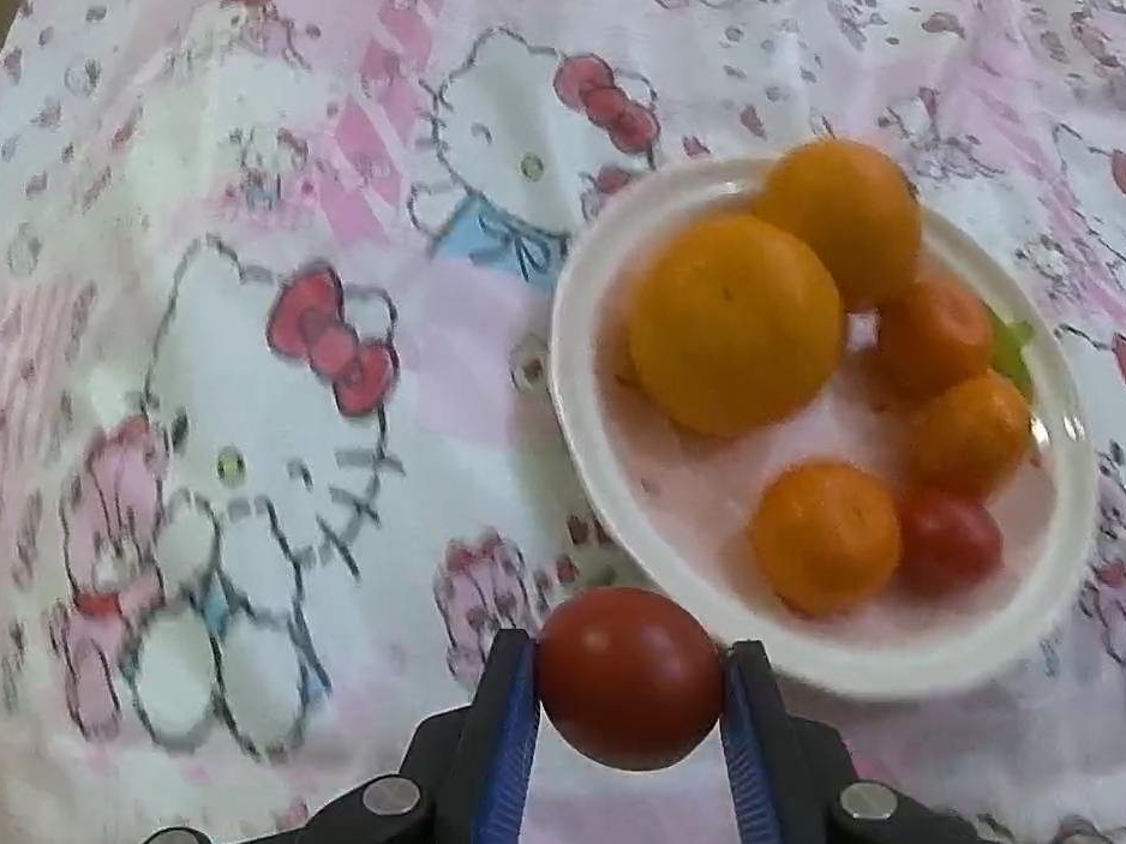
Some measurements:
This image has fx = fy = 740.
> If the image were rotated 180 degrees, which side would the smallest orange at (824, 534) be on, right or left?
left
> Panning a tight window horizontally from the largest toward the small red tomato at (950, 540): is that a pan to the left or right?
right
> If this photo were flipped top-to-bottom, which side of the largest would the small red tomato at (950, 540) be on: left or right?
right
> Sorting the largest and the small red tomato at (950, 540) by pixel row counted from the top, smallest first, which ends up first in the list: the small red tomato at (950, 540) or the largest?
the largest
